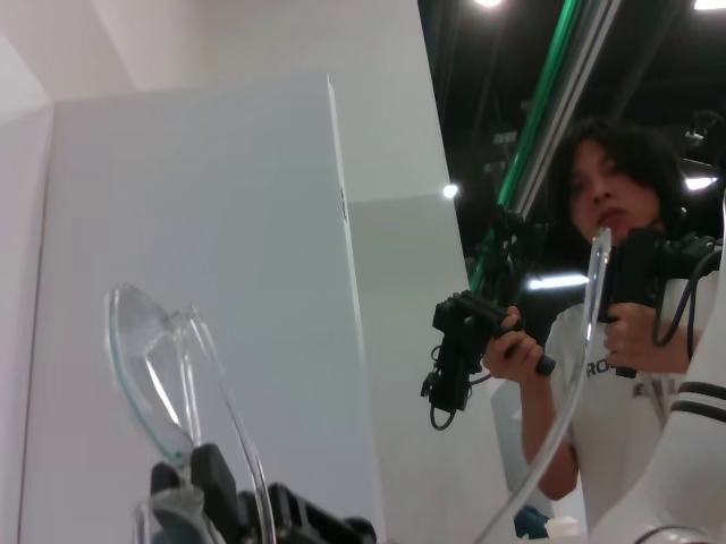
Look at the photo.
(1) What depth does the camera see the spot at pixel column 592, row 51 at? A rough figure will do.
Solution: 12 feet.
(2) Who's farther from the camera here, the spot at pixel column 73, row 357 or the spot at pixel column 391, row 58?
Solution: The spot at pixel column 391, row 58.
(3) quick q: the spot at pixel column 225, row 57 under 11 feet from the cam?
Solution: Yep.
(4) how far away is the spot at pixel column 431, row 226 from the camera in this shot
A rough figure will do.
Solution: 7 feet.
(5) Estimate depth: the spot at pixel column 361, row 71. A rough figure will do.
Solution: 8 feet.
